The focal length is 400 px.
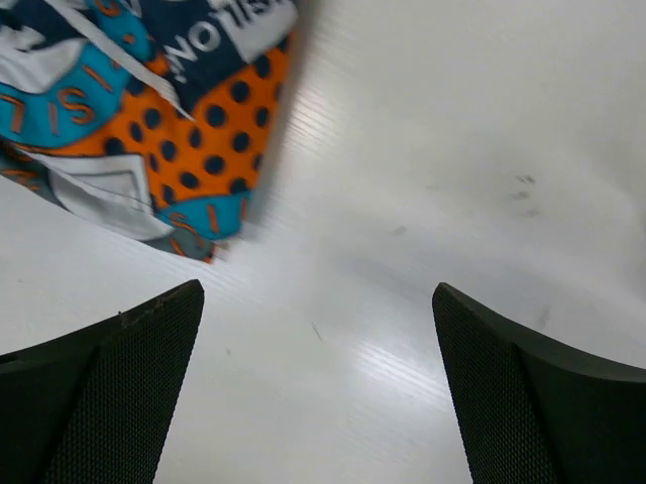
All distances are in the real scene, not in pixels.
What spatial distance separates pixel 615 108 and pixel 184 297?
26.8cm

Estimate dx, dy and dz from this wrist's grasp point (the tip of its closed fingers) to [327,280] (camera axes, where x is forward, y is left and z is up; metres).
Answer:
(0.136, -0.006, -0.007)

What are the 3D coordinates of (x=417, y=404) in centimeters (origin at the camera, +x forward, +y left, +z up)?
(30.3, -7.0, -12.4)

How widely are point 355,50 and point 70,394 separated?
237 mm

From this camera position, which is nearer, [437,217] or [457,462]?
[437,217]

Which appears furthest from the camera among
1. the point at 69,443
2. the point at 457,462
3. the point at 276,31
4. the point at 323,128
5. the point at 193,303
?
the point at 457,462

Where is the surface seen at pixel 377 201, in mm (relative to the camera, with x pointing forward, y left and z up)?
(267, -34, 29)

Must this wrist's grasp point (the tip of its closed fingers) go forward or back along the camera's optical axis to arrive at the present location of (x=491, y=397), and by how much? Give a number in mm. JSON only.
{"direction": "back", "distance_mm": 56}

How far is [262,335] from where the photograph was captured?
0.989 ft

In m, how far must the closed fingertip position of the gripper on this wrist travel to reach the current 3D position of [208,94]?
0.131

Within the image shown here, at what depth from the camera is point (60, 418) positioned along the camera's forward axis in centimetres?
7.3

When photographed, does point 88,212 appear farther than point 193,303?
Yes

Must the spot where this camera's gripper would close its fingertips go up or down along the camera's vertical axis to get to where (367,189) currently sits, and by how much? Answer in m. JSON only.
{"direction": "up", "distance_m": 0.056}

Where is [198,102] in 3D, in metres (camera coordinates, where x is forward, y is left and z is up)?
(0.213, 0.070, 0.078)

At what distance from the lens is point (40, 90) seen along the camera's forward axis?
0.223 meters

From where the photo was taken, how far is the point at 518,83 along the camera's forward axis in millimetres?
239

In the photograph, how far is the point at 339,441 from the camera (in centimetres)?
31.9

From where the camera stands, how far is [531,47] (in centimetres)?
23.3

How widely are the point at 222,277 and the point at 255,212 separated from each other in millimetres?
57

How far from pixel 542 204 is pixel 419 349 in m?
0.133

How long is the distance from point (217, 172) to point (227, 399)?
193 millimetres

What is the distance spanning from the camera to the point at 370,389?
30.4cm

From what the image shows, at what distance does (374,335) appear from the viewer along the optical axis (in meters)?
0.292

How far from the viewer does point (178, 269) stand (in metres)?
0.294

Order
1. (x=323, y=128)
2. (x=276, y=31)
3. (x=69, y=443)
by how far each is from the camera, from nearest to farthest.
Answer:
(x=69, y=443)
(x=276, y=31)
(x=323, y=128)

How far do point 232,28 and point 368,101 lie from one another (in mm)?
93

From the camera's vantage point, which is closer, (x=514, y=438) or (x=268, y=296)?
(x=514, y=438)
